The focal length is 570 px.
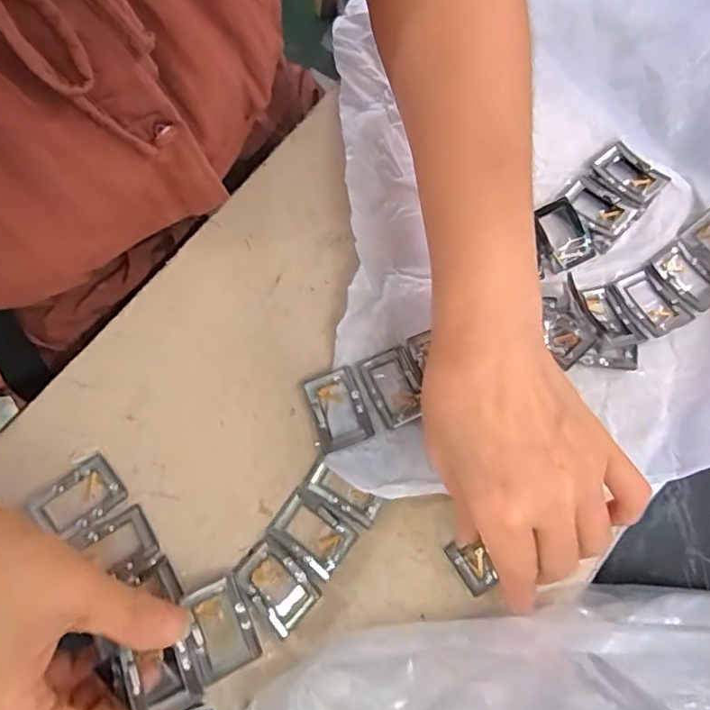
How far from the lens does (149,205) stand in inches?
10.85

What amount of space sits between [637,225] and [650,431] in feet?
0.417

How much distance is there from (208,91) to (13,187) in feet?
0.280

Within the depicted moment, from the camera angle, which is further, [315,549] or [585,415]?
[315,549]

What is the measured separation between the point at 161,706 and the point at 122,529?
0.085 m

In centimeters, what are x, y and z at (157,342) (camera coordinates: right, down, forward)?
(-11.2, -0.9, 33.4)

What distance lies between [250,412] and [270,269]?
0.277 feet

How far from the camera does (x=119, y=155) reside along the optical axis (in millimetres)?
235

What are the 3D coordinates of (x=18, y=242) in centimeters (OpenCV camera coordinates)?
(-13.2, -4.6, 23.1)

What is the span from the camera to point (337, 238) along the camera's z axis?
343mm

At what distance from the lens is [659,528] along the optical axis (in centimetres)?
33.3

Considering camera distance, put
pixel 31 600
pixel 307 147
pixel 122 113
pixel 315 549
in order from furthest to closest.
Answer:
pixel 307 147 → pixel 315 549 → pixel 31 600 → pixel 122 113

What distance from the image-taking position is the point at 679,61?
0.361 meters

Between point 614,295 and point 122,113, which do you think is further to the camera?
point 614,295

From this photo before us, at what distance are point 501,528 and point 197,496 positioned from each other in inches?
6.53

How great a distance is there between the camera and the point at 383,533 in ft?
1.034

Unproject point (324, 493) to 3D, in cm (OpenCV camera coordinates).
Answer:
(-1.5, 7.3, 31.7)

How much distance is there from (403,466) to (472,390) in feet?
0.272

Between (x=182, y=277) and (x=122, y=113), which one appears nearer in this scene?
(x=122, y=113)

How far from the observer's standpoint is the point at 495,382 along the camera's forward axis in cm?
24.1

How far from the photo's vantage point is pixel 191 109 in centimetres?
24.1

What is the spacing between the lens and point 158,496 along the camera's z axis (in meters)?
0.321

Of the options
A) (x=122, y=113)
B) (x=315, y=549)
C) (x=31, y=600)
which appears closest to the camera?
(x=122, y=113)
